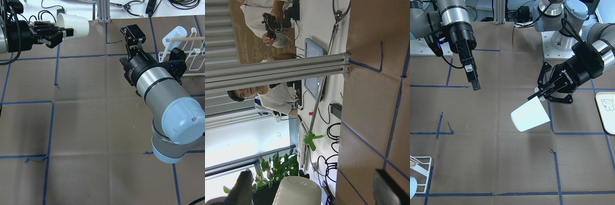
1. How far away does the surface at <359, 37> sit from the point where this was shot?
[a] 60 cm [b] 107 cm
[a]
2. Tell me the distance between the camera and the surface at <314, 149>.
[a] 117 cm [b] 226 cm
[a]
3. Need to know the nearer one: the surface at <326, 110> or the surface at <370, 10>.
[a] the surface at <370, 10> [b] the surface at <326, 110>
[a]
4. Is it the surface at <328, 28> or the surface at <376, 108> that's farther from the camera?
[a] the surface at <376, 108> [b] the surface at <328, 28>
[b]
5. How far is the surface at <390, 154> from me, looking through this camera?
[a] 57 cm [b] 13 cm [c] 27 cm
[a]
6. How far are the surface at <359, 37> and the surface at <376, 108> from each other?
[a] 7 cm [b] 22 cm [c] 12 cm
[b]
